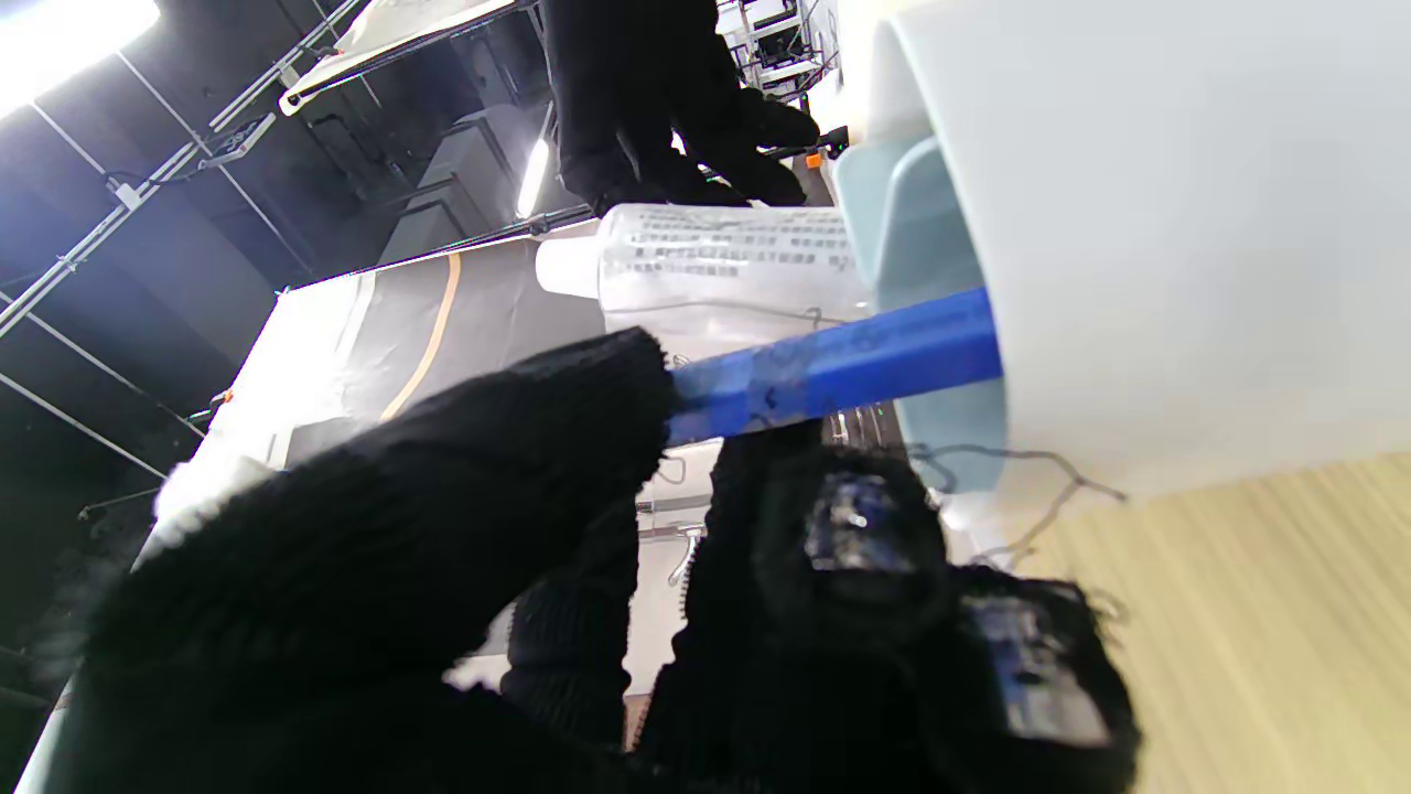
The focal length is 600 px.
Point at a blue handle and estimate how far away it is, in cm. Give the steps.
Location: (923, 349)
Edge pixels: (820, 331), (837, 410)
Span in pixels = sqrt((837 - 820)**2 + (410 - 331)**2) = 81 px
Physical span ~ 1.4 cm
Distance from the camera = focal length * physical span / span in pixels = 600 * 1.4 / 81 = 10.4 cm
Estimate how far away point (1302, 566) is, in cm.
17.5
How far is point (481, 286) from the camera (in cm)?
94.4
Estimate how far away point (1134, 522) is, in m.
0.271
